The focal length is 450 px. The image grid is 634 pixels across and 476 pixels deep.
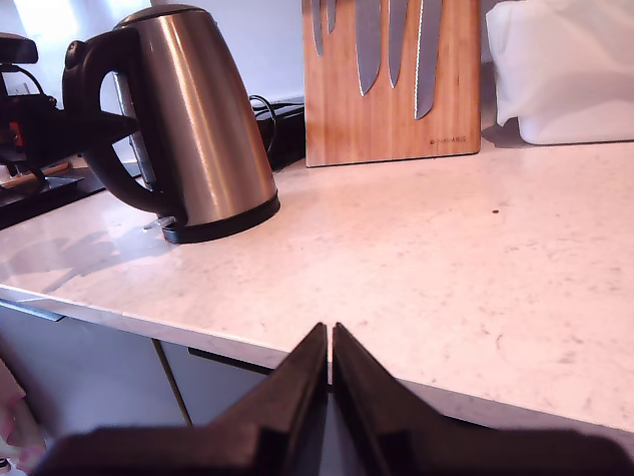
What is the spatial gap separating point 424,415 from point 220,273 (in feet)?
1.201

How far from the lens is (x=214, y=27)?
19.53 inches

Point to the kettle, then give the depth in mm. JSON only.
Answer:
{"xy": [201, 119], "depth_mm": 486}

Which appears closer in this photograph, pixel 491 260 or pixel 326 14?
pixel 491 260

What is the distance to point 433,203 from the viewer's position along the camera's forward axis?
478mm

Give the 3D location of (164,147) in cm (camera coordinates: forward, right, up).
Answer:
(49.0, -16.3, 9.7)

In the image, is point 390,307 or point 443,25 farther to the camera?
point 443,25

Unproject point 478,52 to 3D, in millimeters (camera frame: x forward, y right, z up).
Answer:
(610, 216, 248)

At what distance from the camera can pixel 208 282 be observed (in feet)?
1.367

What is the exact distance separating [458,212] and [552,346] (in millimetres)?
218

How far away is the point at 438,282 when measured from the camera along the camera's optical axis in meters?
0.327

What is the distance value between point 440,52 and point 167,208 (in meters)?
0.423

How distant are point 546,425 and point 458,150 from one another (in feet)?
1.588

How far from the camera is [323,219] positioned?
50.9 centimetres

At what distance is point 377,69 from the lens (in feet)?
2.253

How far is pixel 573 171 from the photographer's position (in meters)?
0.478

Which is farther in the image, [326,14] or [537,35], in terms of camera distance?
[326,14]

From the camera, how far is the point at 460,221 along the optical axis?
0.420 metres
